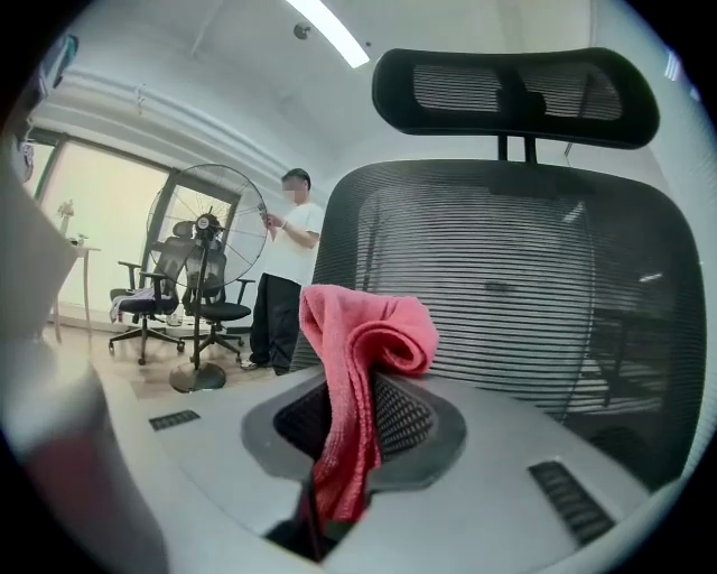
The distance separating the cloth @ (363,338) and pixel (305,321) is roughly 0.039 m.
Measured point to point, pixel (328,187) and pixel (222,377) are 2.684 m apart.
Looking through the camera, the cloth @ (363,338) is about 0.089 m away.
